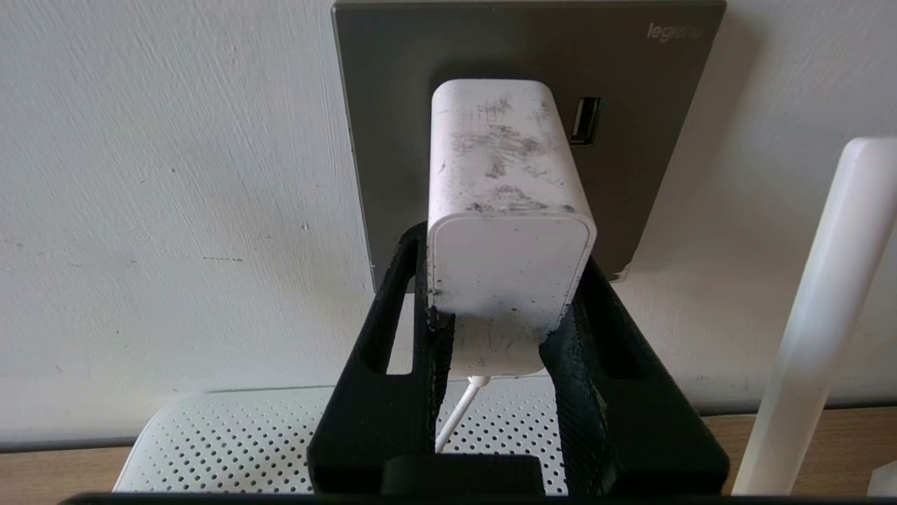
How many millimetres is the wall socket from the camera along each axis? The axes are x right, y down, z forward; give signed x, y, z. Answer: 38, -48, 105
Using the camera axes x right, y down, z forward, what are the x, y, z coordinates of the white adapter in millimetres? Answer: 10, -7, 81
